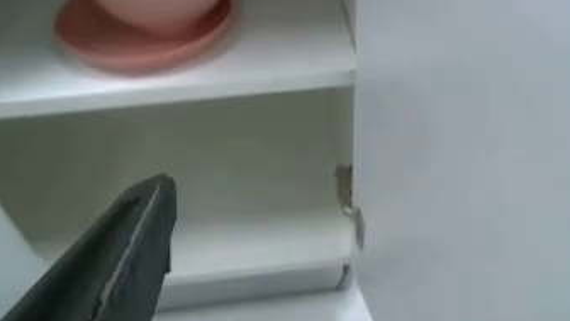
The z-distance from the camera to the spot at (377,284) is 60.9 centimetres.
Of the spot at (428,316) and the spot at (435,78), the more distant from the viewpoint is the spot at (428,316).
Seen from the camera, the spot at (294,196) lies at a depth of 76.8 centimetres.
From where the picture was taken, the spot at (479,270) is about 33.0 centimetres away.
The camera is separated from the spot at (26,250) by 62.7 centimetres.
